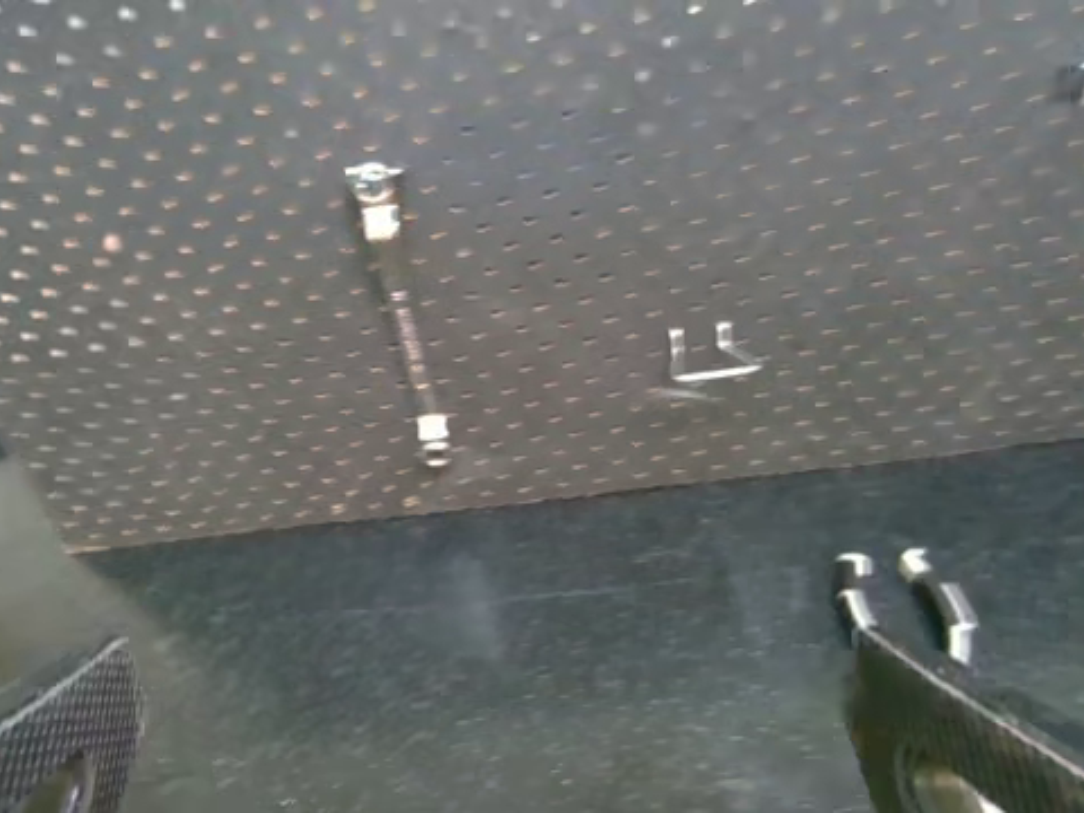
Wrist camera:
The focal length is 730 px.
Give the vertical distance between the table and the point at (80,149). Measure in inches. The point at (80,149) is 10 inches above the table.
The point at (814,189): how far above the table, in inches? Relative to the table, the height of the point at (814,189) is 7 inches.
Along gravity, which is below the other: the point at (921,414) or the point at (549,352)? Of the point at (921,414) and the point at (549,352), the point at (921,414) is lower.
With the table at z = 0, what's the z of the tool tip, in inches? The fingertips are 11 inches off the table.
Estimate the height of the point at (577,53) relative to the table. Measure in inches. Measured up from the table, the point at (577,53) is at 11 inches.
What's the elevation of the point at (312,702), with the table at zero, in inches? Measured up from the table, the point at (312,702) is at 0 inches.
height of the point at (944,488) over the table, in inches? The point at (944,488) is 0 inches above the table.
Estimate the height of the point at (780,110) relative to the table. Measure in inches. Relative to the table, the height of the point at (780,110) is 9 inches.
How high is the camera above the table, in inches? The camera is 15 inches above the table.
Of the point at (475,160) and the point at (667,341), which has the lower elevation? The one that's lower is the point at (667,341).
